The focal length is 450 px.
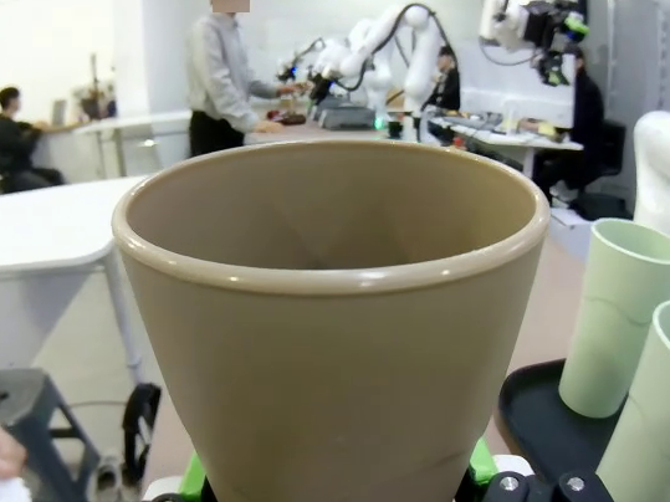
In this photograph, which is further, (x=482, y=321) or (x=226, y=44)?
(x=226, y=44)

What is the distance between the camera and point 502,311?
0.208ft

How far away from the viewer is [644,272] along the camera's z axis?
26.9 centimetres

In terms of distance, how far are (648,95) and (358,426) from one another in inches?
148.81

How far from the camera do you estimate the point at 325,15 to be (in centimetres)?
425.8

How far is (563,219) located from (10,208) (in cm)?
221.4

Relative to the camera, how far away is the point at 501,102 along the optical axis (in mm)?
2044

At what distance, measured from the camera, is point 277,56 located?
4.409 m

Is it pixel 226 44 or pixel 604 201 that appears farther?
pixel 604 201

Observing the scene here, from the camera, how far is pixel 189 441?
327 millimetres

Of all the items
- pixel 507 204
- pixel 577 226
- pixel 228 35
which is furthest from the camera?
pixel 577 226

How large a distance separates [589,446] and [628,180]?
368.0 centimetres

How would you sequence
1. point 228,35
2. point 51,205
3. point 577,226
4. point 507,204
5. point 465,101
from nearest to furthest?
point 507,204 → point 51,205 → point 228,35 → point 577,226 → point 465,101

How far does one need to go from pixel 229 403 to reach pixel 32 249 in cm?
88.0

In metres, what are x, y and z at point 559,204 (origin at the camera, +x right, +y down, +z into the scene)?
(1.227, -0.263, 2.257)

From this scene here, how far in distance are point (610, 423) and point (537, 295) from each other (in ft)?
0.782

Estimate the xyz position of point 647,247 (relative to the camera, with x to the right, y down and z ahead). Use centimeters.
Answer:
(27.1, -0.6, 32.8)

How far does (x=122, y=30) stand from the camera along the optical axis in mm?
2854

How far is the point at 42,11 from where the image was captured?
299.4cm

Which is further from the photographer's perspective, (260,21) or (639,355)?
(260,21)

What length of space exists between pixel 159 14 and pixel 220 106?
7.265 feet

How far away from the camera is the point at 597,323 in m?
0.311

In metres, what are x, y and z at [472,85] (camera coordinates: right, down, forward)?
(0.695, -0.832, 2.100)
